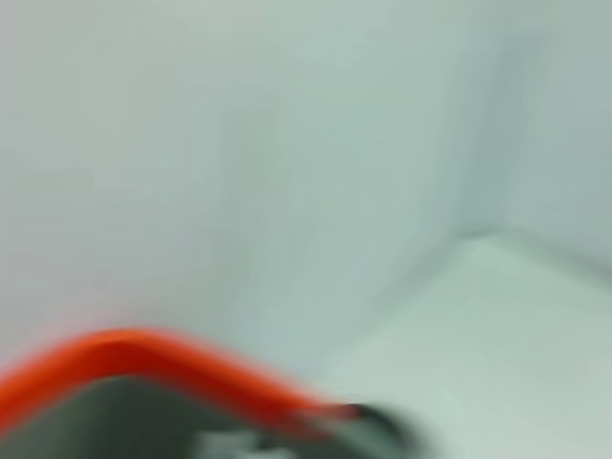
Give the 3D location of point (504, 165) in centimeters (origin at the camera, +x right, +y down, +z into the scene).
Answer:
(19.7, -6.4, 79.4)

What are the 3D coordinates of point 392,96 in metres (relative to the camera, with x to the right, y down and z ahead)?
(0.066, -0.101, 0.613)

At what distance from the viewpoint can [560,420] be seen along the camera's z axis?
63.2 centimetres

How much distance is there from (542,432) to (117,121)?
41.6 cm

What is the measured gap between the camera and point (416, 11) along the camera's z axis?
1.933ft

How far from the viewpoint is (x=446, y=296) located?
75.6cm

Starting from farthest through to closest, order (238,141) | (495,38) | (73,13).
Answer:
(495,38) → (238,141) → (73,13)

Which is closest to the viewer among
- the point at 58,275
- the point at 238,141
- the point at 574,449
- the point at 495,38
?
the point at 58,275

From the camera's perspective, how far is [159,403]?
1.336 ft

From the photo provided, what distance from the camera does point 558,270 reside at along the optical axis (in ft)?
2.638

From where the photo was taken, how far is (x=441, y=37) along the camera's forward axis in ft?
2.098

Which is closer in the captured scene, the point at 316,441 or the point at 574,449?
the point at 316,441

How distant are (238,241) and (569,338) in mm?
358

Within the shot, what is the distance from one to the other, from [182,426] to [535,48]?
49.6cm

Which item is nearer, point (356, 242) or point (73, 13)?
point (73, 13)

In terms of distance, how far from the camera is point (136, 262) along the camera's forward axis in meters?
0.441

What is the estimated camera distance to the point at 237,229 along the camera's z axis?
51.0cm

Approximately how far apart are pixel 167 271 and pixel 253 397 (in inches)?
4.69

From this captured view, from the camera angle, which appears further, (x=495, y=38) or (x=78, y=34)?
(x=495, y=38)

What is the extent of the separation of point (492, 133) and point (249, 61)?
395 millimetres

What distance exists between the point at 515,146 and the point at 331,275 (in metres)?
0.256

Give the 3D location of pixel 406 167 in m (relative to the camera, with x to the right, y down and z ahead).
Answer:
(0.085, -0.053, 0.683)

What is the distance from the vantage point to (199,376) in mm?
388
